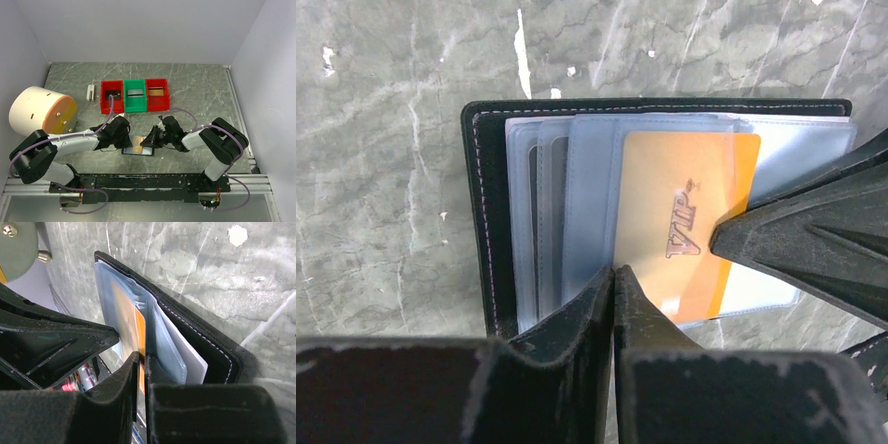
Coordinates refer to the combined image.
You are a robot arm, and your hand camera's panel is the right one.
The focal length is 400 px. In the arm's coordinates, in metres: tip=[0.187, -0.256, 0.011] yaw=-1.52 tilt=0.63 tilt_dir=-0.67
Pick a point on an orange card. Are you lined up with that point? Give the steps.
Orange card: pixel (673, 203)
Spot straight below the gripper: (600, 255)
Error right in the image ≈ 0.024 m
Error up in the image ≈ 0.023 m
Image right, in the arm's axes = (cos(yaw), sin(yaw)) = (cos(-1.52), sin(-1.52)) = (0.051, -0.999)
Image up, in the arm's axes = (-sin(yaw), cos(yaw)) = (0.999, 0.051)
Move = error right × image right + error up × image up = 0.024 × (0.051, -0.999) + 0.023 × (0.999, 0.051) = (0.024, -0.023) m
New position = tip + move = (0.187, -0.256) + (0.024, -0.023) = (0.211, -0.279) m
Distance to move = √(0.024² + (-0.023)²) = 0.033 m
Lined up (within 0.02 m)? 0.033 ≥ 0.02, so no
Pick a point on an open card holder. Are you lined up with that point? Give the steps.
Open card holder: pixel (484, 214)
Spot straight below the gripper: (600, 255)
Error right in the image ≈ -0.042 m
Error up in the image ≈ 0.026 m
Image right, in the arm's axes = (cos(yaw), sin(yaw)) = (cos(-1.52), sin(-1.52)) = (0.051, -0.999)
Image up, in the arm's axes = (-sin(yaw), cos(yaw)) = (0.999, 0.051)
Move = error right × image right + error up × image up = -0.042 × (0.051, -0.999) + 0.026 × (0.999, 0.051) = (0.024, 0.043) m
New position = tip + move = (0.187, -0.256) + (0.024, 0.043) = (0.211, -0.213) m
Distance to move = √(0.024² + 0.043²) = 0.049 m
Lined up (within 0.02 m)? 0.049 ≥ 0.02, so no
